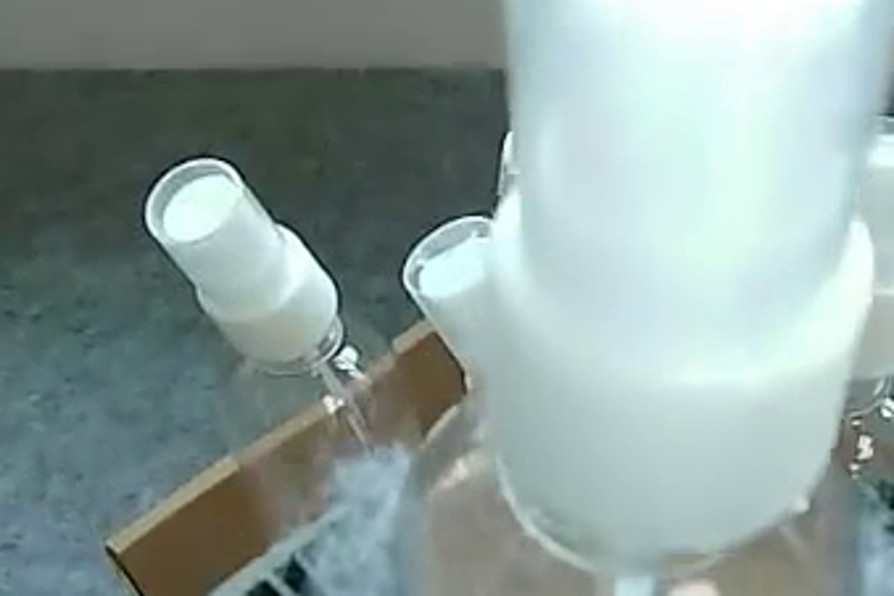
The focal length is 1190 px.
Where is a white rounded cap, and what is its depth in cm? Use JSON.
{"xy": [267, 294], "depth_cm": 21.7}
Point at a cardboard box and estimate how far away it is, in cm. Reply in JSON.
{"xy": [167, 565], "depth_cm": 29.3}
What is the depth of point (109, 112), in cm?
48.6
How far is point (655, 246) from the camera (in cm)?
6.8
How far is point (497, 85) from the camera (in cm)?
46.2
